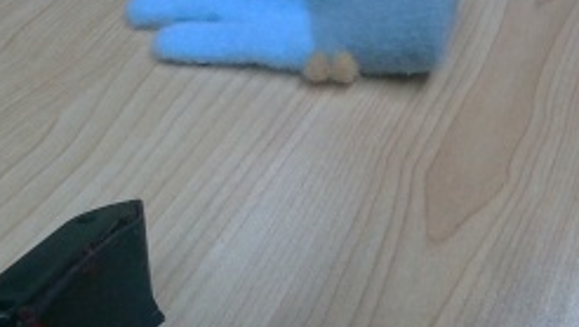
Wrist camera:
Which is farther away in this picture, the spot at pixel x=398, y=137 or the blue glove at x=295, y=1? blue glove at x=295, y=1
What's the distance from my viewpoint to the spot at pixel x=194, y=19? Give it in cm. Leave out the unit. 20.4
How far from the camera would you say the spot at pixel x=31, y=292 is? Give it in cm. Leave out the unit. 6.6
